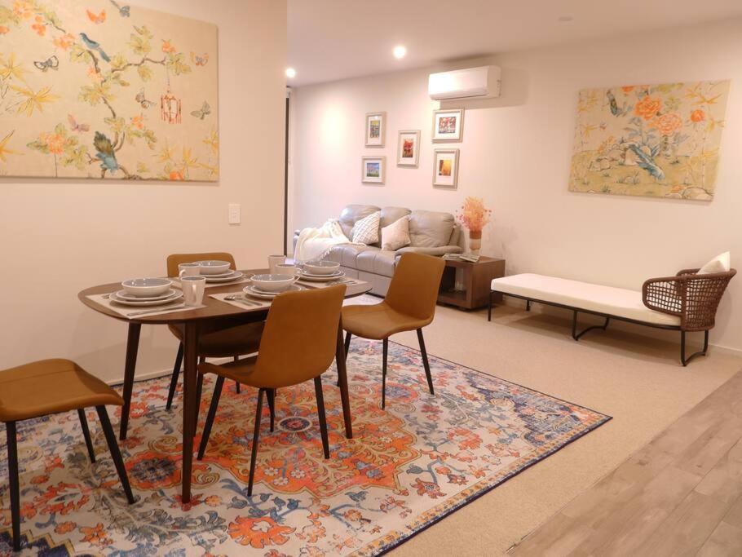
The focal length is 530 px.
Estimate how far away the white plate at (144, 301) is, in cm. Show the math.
Edges: (108, 299), (181, 298)
True size ≈ 29.4 cm
Apparent size = √((181 - 108)² + (299 - 298)²) = 73 px
Distance from the camera = focal length · true size / apparent size = 530 · 29.4 / 73 = 213.5 cm
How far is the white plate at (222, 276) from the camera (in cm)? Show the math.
Edges: (206, 280), (242, 274)
True size ≈ 18.6 cm
Apparent size = √((242 - 206)² + (280 - 274)²) = 36 px
Distance from the camera = focal length · true size / apparent size = 530 · 18.6 / 36 = 273.8 cm
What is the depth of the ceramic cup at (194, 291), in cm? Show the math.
Edges: (193, 275), (193, 306)
True size ≈ 12.6 cm
Apparent size = 306 - 275 = 31 px
Distance from the camera = focal length · true size / apparent size = 530 · 12.6 / 31 = 215.4 cm
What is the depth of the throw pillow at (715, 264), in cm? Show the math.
Edges: (697, 272), (730, 268)
True size ≈ 25.4 cm
Apparent size = √((730 - 697)² + (272 - 268)²) = 33 px
Distance from the camera = focal length · true size / apparent size = 530 · 25.4 / 33 = 407.9 cm
